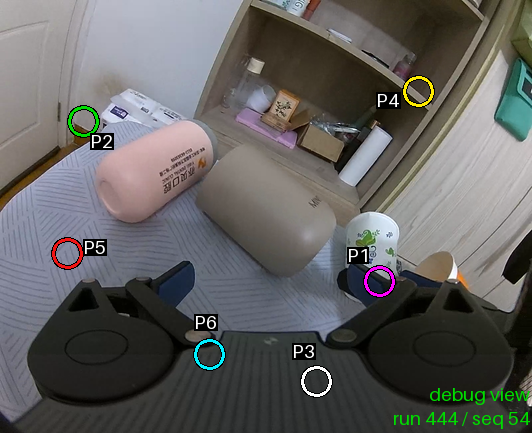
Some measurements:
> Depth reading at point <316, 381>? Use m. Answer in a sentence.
Relative to the camera, point <316, 381> sits at a depth of 0.043m.
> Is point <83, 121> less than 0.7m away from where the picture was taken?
No
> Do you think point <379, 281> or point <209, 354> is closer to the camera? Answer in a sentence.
For point <379, 281> versus point <209, 354>, closer to the camera is point <209, 354>.
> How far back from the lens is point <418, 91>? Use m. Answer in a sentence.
The camera sees point <418, 91> at a depth of 0.520m.
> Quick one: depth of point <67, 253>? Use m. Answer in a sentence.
Point <67, 253> lies at roughly 0.135m from the camera.
